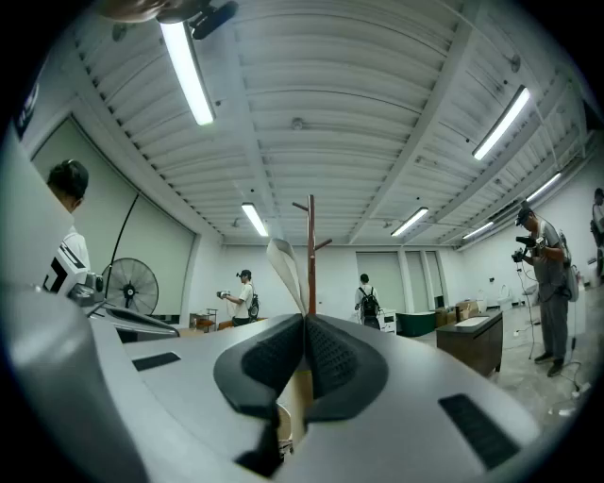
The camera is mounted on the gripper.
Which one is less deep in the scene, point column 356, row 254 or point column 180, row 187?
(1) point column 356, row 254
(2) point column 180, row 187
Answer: (2)
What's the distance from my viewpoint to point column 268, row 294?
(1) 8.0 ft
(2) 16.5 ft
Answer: (2)
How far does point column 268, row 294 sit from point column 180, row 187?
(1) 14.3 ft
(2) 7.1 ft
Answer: (1)
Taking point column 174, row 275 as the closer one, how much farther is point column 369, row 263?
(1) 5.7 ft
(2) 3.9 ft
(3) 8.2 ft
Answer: (3)
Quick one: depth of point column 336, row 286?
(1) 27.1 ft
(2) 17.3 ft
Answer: (2)
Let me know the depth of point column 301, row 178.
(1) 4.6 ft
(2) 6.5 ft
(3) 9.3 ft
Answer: (3)
